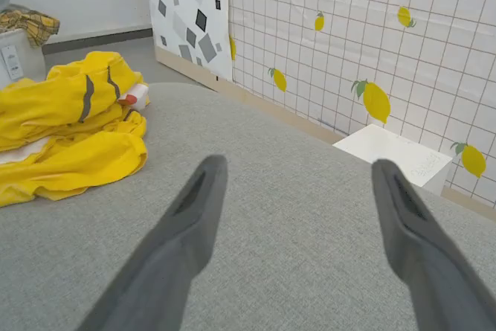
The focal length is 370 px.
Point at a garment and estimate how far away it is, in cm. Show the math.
Position in the image: (65, 109)
Edges: (19, 81), (64, 197)
Size in pixels = √((64 - 19)² + (197 - 81)²) = 124 px
Real size ≈ 10.8 cm
Distance = focal length × real size / size in pixels = 370 × 10.8 / 124 = 32.2 cm
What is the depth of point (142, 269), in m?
0.069
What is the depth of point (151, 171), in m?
0.332
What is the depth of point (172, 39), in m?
1.473
